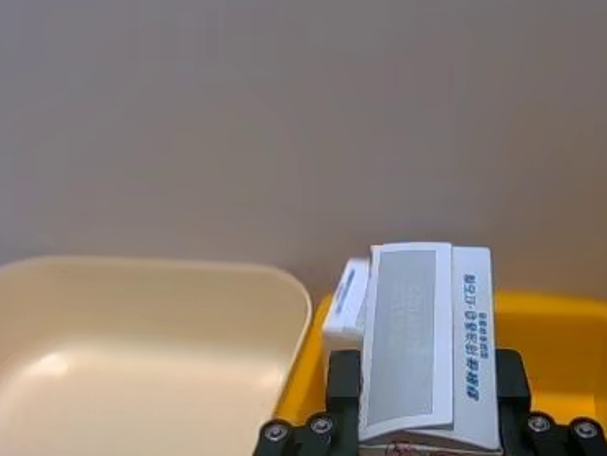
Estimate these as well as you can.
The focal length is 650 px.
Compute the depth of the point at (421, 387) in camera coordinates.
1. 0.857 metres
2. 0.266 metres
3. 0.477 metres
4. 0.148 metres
4
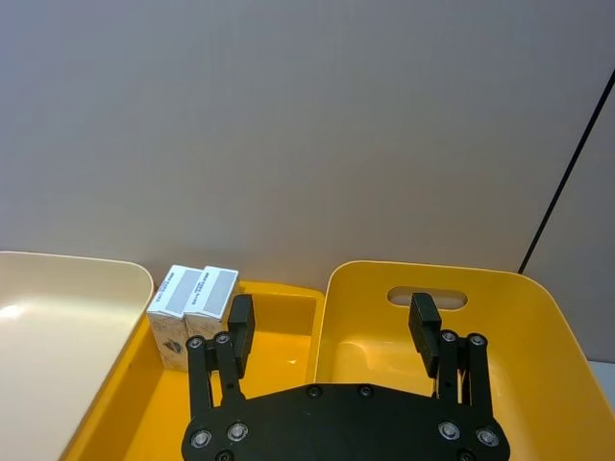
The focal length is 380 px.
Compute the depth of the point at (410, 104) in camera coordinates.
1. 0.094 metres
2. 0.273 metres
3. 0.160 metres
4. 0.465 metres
2
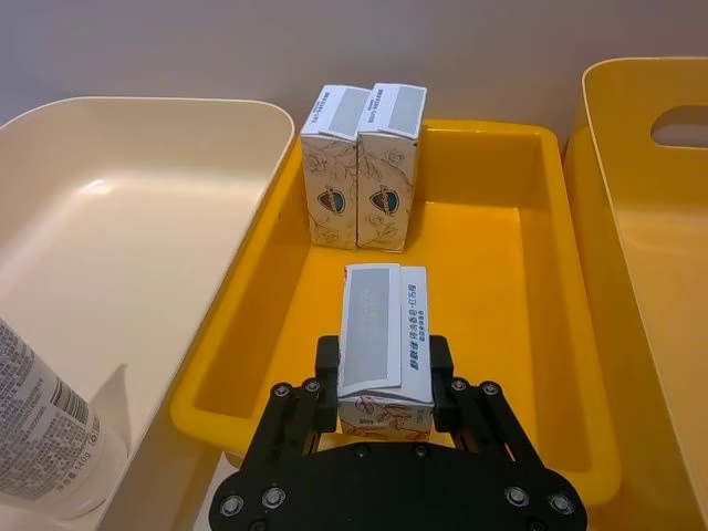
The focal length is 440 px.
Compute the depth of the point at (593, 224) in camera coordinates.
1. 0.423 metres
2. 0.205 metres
2
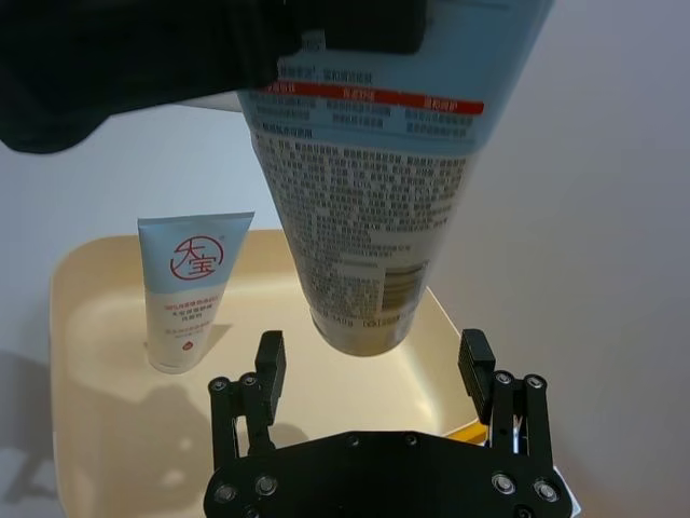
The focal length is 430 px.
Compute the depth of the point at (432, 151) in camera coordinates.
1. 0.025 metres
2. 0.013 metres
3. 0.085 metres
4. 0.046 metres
3
